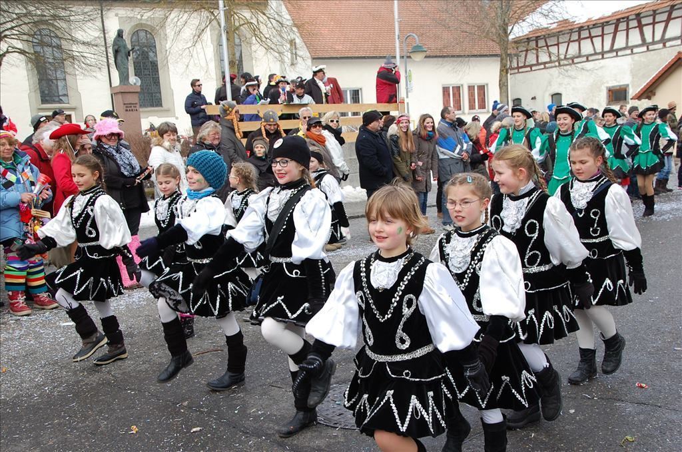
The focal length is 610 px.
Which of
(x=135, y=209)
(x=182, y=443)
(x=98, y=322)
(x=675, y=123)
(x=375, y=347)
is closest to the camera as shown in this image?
(x=375, y=347)

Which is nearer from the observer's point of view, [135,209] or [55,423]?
[55,423]

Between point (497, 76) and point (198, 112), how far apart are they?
1110 inches

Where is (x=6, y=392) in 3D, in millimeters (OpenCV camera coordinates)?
(-2665, 1329, 4879)

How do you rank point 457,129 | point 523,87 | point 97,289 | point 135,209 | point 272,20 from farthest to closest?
point 523,87 > point 272,20 > point 457,129 > point 135,209 > point 97,289

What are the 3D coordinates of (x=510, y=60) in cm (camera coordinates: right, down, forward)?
(1125, -1101, 4059)

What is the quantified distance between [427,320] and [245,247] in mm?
1713

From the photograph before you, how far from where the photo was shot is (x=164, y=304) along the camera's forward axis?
14.8 ft

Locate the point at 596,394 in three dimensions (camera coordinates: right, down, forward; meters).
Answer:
(1.73, 1.14, 4.15)

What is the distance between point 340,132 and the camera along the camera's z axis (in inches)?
385

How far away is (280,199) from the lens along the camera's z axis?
402cm

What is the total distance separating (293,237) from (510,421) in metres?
1.76

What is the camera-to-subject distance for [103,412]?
14.5 ft

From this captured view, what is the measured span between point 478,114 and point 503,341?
35741mm

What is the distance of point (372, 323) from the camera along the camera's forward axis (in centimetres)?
287

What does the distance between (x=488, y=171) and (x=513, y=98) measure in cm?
3278

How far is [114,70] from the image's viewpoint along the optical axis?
30.4 m

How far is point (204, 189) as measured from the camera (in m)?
4.57

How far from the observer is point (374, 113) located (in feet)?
31.2

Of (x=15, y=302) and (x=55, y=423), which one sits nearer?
(x=55, y=423)

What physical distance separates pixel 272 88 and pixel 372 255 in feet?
39.0

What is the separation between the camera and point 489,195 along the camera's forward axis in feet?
11.1

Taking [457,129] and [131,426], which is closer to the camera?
[131,426]
